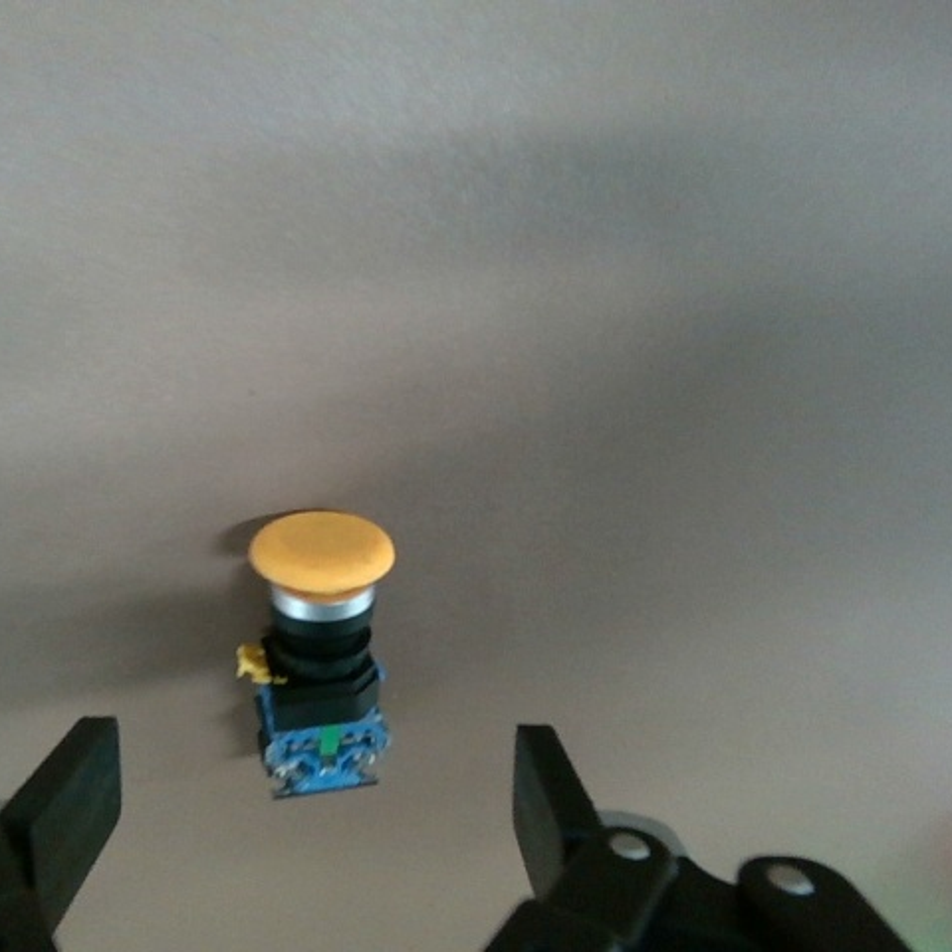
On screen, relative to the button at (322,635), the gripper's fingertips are lower.
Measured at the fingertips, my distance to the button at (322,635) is 48 mm.
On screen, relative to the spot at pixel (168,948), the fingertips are higher.
